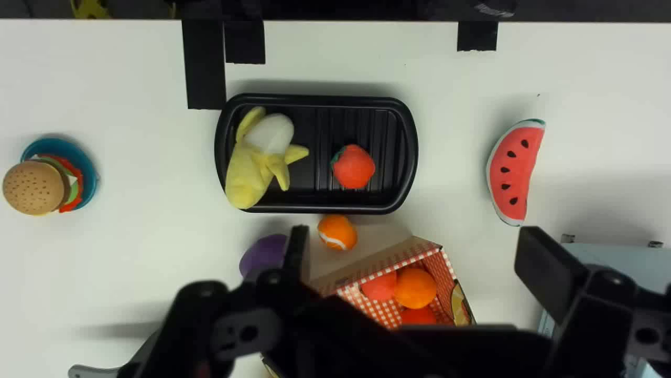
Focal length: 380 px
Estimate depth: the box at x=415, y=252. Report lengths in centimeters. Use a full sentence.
The camera sees the box at x=415, y=252 at a depth of 47.1 centimeters.

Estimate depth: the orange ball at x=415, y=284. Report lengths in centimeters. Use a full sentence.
The camera sees the orange ball at x=415, y=284 at a depth of 51.8 centimeters.

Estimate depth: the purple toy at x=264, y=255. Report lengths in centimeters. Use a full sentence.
The camera sees the purple toy at x=264, y=255 at a depth of 49.4 centimeters.

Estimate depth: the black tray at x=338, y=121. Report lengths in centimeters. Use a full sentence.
The camera sees the black tray at x=338, y=121 at a depth of 49.8 centimeters.

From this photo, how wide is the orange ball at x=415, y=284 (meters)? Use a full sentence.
The width of the orange ball at x=415, y=284 is 0.053 meters.

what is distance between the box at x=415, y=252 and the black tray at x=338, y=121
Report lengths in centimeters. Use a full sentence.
Going straight from the box at x=415, y=252 to the black tray at x=338, y=121 covers 19.2 centimeters.

